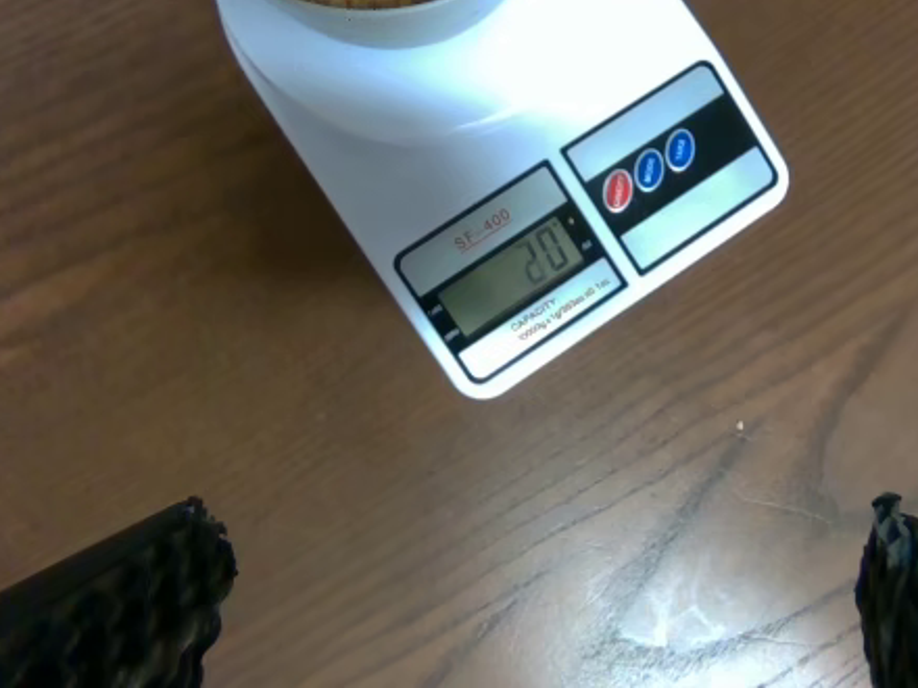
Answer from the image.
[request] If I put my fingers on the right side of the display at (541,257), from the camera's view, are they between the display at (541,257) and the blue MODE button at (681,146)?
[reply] Yes
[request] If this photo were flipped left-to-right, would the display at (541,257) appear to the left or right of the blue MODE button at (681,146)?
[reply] Right
